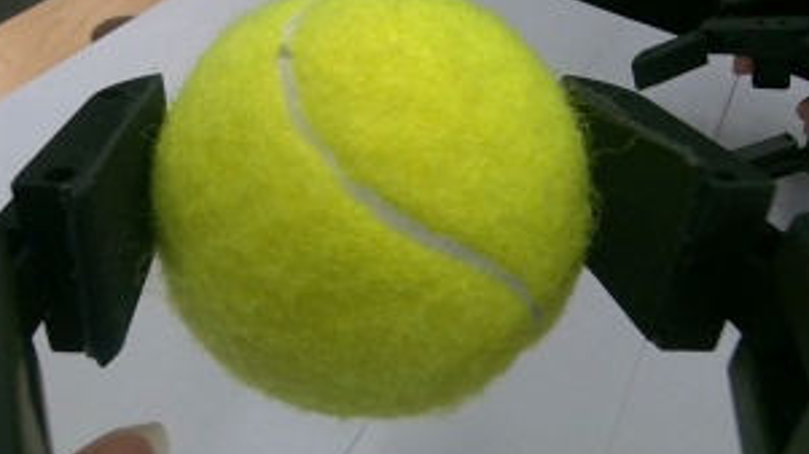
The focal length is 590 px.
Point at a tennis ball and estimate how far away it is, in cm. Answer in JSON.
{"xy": [372, 181], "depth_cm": 7.4}
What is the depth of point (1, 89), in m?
0.417
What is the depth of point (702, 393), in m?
0.271
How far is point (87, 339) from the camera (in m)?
0.083
